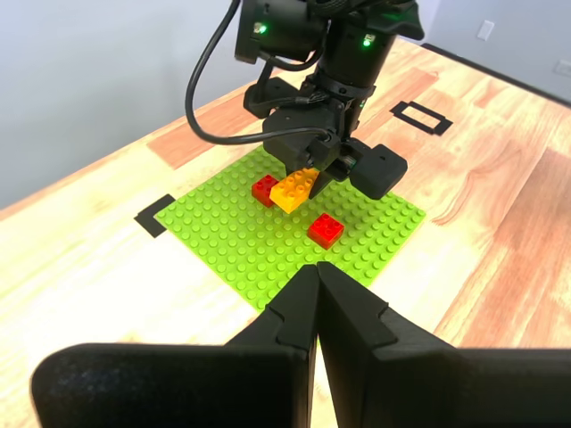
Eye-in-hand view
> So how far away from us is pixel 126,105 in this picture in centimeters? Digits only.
105.1
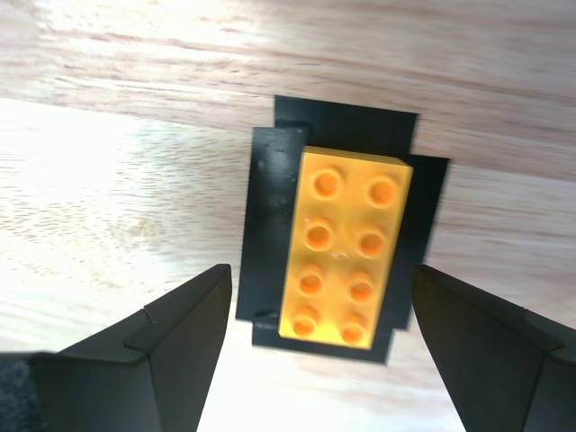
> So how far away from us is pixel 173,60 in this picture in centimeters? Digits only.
12.1
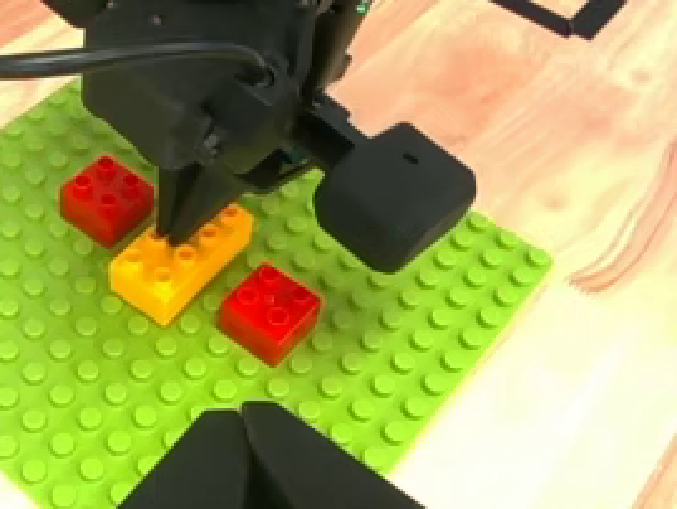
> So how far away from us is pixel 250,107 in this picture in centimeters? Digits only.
32.2
